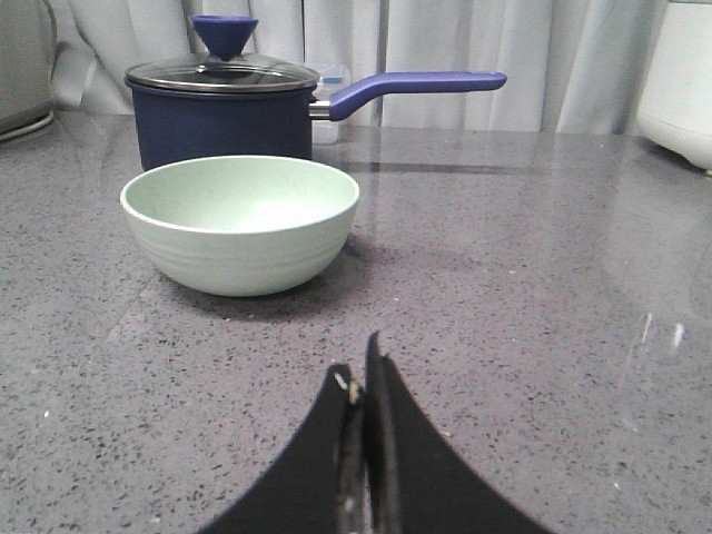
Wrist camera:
the saucepan at x=221, y=112 left-right relation to gripper	left
the green bowl at x=240, y=221 lateral displacement relative to the gripper	3.3 inches to the left
TCP to the green bowl at x=240, y=221 along tool axis	10.5 inches
the saucepan at x=221, y=112 approach depth from fingertips	13.7 inches
